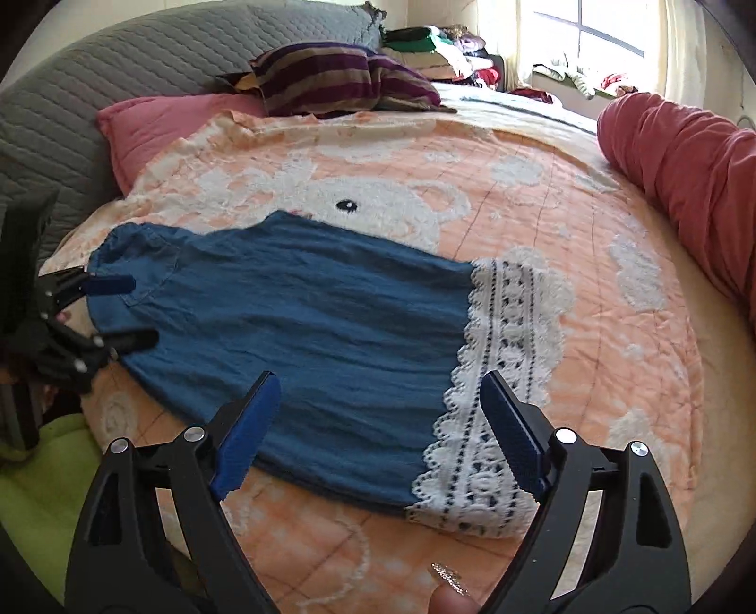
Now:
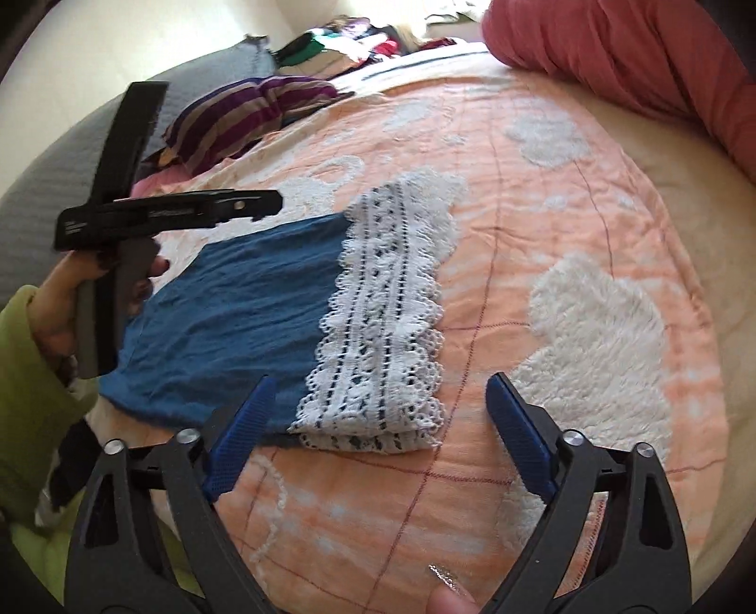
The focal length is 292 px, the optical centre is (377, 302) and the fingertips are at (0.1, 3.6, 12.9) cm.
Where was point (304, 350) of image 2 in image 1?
[415, 418]
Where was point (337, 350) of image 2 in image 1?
[458, 430]
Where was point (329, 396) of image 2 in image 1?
[454, 481]
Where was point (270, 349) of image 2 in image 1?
[378, 405]
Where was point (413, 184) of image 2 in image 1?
[543, 280]
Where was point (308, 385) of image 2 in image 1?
[426, 460]
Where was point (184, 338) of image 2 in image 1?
[239, 323]
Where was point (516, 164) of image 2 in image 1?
[611, 290]
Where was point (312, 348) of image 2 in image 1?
[427, 420]
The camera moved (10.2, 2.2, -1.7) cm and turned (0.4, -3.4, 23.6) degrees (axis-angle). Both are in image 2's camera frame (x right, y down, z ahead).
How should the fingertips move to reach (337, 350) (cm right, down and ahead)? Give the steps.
Match in image 1: (458, 430)
Lens distortion: too large to triangulate
Estimated depth ~ 15.8 cm
Right of the camera = (x - centre x) * depth / focal length = (337 - 377) * 15.8 / 292 = -2.2 cm
Down from the camera = (y - centre y) * depth / focal length = (350 - 302) * 15.8 / 292 = 2.6 cm
Offset = (right, down, depth) - fingertips = (-2.2, 2.6, 15.8) - (0.1, 3.6, 12.9) = (-2.3, -1.0, 2.9) cm
Between the fingers? no
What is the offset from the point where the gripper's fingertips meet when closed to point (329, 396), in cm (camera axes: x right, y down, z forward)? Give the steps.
Match in image 1: (454, 481)
Lens distortion: too large to triangulate
Estimated depth ~ 13.6 cm
Right of the camera ~ -2.3 cm
Down from the camera ~ 4.6 cm
Offset = (right, down, depth) - fingertips = (-2.3, 4.6, 13.6) - (0.1, 3.6, 12.9) = (-2.4, 1.0, 0.7) cm
Between the fingers? maybe
